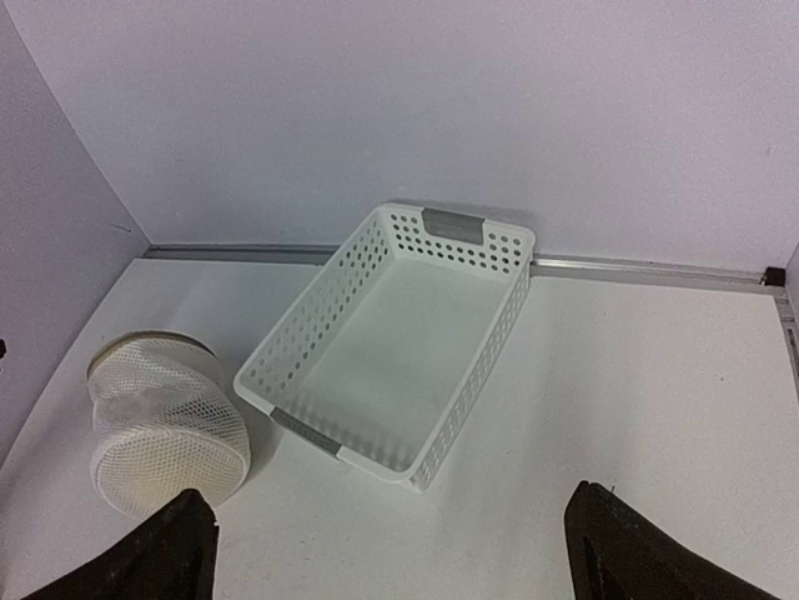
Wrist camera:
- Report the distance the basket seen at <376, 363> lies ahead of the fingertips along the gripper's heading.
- 338 mm.
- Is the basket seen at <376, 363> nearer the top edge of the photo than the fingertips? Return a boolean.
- True.
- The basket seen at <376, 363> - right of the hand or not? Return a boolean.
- False
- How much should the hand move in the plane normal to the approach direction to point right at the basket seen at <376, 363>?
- 16 mm left, 185 mm down.
